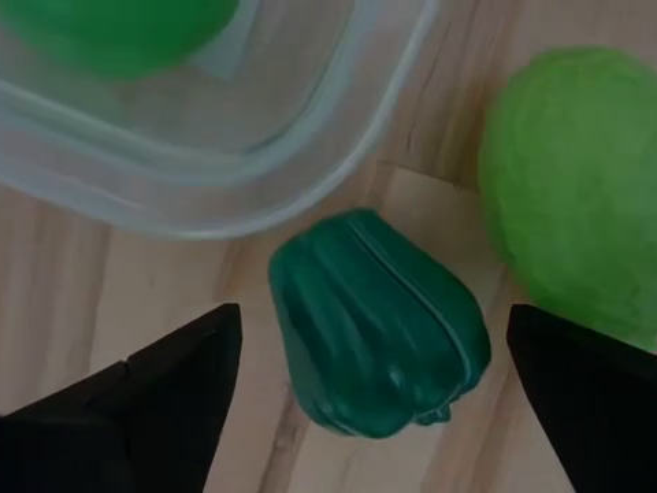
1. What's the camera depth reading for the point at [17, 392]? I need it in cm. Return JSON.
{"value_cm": 13.0}
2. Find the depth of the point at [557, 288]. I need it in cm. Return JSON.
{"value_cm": 9.4}
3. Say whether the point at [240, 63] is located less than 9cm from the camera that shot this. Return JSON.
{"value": false}
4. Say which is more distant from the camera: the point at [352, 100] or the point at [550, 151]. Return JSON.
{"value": "point at [352, 100]"}
